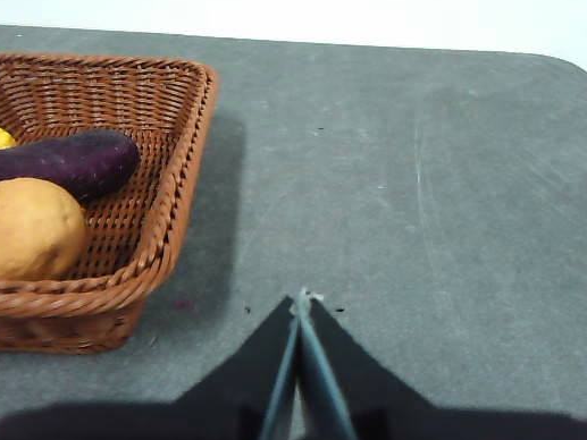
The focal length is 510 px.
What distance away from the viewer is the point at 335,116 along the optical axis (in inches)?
20.37

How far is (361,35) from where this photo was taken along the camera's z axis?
70.1cm

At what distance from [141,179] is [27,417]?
0.34 m

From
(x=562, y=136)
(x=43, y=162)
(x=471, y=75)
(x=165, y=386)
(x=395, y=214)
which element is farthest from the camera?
(x=471, y=75)

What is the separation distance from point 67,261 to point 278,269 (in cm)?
12.2

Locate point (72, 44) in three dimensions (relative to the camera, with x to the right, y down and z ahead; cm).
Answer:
(-27.5, -21.8, 64.1)

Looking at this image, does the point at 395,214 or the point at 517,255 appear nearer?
the point at 517,255

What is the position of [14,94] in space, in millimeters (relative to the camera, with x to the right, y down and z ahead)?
(-221, -100, 411)

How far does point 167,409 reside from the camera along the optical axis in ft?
0.19

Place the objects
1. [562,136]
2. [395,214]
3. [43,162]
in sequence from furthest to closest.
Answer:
[562,136] → [395,214] → [43,162]

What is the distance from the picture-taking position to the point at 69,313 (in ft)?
0.69

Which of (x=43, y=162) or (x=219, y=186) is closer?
(x=43, y=162)

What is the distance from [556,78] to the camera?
0.67 meters

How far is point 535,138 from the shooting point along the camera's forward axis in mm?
503

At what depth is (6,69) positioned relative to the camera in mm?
406

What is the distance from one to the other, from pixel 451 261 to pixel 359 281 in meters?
0.07

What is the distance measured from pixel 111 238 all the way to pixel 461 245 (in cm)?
23.3

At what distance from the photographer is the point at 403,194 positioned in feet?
1.33

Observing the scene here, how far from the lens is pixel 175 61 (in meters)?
0.42

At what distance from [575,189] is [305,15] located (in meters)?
0.42

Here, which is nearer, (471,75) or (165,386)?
(165,386)

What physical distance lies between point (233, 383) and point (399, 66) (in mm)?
641

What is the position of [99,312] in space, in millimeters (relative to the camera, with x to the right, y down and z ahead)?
(-79, 38, 213)
